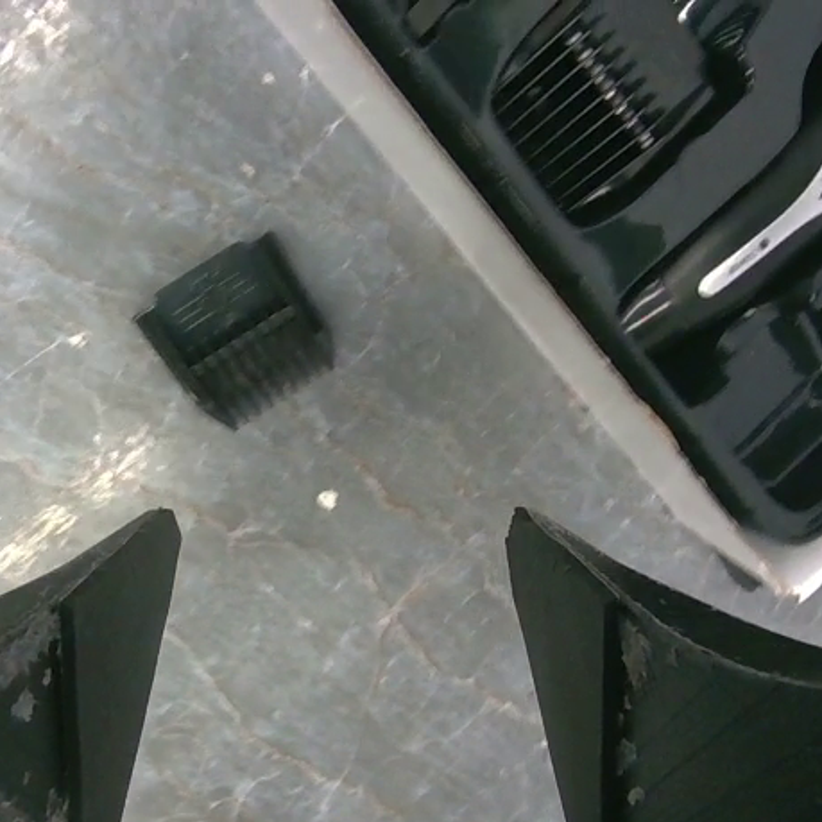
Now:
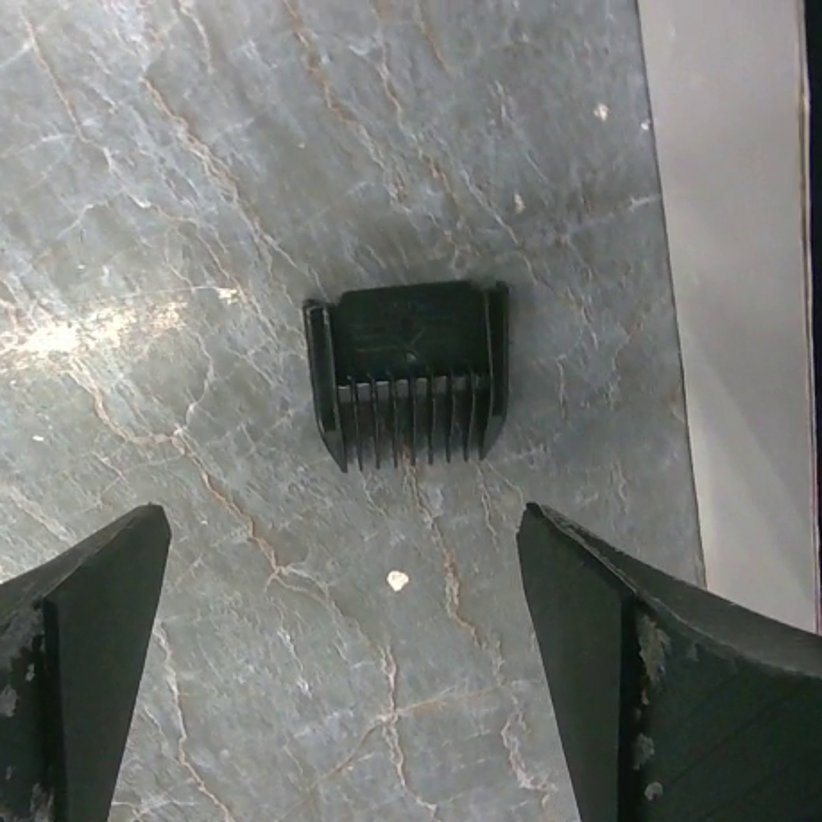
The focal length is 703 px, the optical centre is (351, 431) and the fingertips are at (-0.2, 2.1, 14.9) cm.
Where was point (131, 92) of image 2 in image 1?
out of view
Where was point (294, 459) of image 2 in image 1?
[195, 440]
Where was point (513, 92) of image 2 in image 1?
[199, 95]
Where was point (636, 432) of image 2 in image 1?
[438, 292]
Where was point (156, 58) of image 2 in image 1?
out of view
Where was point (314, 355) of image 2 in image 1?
[160, 350]
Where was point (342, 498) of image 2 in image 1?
[249, 453]
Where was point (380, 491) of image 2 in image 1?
[274, 433]
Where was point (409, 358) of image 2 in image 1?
[229, 318]
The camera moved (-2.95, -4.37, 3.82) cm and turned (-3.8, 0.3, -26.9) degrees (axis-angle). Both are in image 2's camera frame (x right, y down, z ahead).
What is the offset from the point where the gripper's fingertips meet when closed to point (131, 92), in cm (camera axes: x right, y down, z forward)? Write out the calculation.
Match in image 1: out of view, so can't triangulate
Depth by eye ~ 15.4 cm
Right of the camera = (x - centre x) * depth / focal length = (131 - 351) * 15.4 / 703 = -4.8 cm
Down from the camera = (y - centre y) * depth / focal length = (92 - 431) * 15.4 / 703 = -7.4 cm
From the fingertips = (right, down, depth) - fingertips = (-4.8, -7.4, 15.4) - (-0.2, 2.1, 14.9) = (-4.6, -9.5, 0.5) cm
Between the fingers? no
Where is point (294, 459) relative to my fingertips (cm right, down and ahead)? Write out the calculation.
Match in image 1: (195, 440)
Lens distortion: small
Corrected for the turn = (195, 440) rotated by (3.8, -0.3, 26.9) degrees = (214, 322)
Shift in y = 322 - 459 = -137 px
Pixels from centre = 322 - 431 = -109 px
Depth = (focal length * move down - pixels from centre * move ahead) / shift = (703 * (-4.37) - (-109) * 3.82) / (-137) = (-3072.11 - (-416.38)) / (-137) = -2655.73 / (-137) = 19.4 cm
Right of the camera = (x - centre x) * depth / focal length = (294 - 351) * 19.4 / 703 = -1.6 cm
Down from the camera = (y - centre y) * depth / focal length = (459 - 431) * 19.4 / 703 = 0.8 cm
From the fingertips = (right, down, depth) - fingertips = (-1.6, 0.8, 19.4) - (-0.2, 2.1, 14.9) = (-1.4, -1.3, 4.5) cm
Between the fingers? no
